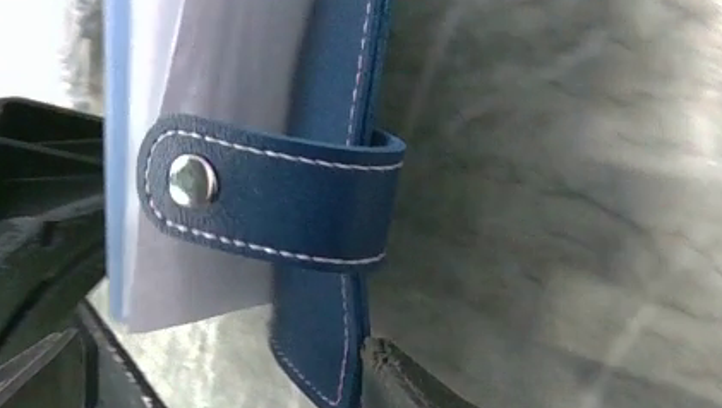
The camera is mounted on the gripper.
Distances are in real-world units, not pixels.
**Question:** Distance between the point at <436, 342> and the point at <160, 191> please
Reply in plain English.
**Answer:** Going straight from the point at <436, 342> to the point at <160, 191> covers 8.7 cm.

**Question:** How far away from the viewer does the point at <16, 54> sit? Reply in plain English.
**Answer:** The point at <16, 54> has a depth from the camera of 40.0 cm.

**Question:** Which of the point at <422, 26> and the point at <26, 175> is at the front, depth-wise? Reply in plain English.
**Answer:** In the comparison between the point at <422, 26> and the point at <26, 175>, the closer to the camera is the point at <422, 26>.

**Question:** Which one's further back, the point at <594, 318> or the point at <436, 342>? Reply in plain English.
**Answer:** Comparing the point at <436, 342> and the point at <594, 318>, the more distant object is the point at <436, 342>.

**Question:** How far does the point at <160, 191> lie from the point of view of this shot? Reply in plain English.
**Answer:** The estimated depth of the point at <160, 191> from the camera is 12.9 cm.

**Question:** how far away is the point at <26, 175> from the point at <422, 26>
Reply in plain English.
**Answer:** The actual distance between the point at <422, 26> and the point at <26, 175> is close to 13.1 cm.

